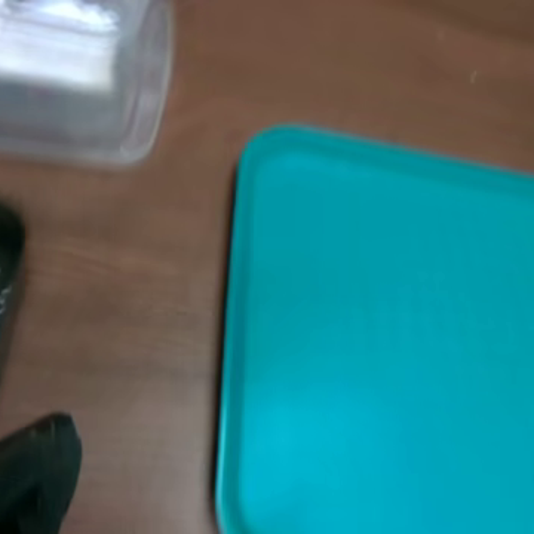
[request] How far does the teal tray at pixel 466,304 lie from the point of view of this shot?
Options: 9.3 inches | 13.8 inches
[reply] 13.8 inches
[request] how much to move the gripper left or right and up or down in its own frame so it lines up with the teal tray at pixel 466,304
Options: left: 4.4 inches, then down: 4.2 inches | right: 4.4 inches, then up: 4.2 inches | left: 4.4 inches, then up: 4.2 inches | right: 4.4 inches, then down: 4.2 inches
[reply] right: 4.4 inches, then down: 4.2 inches
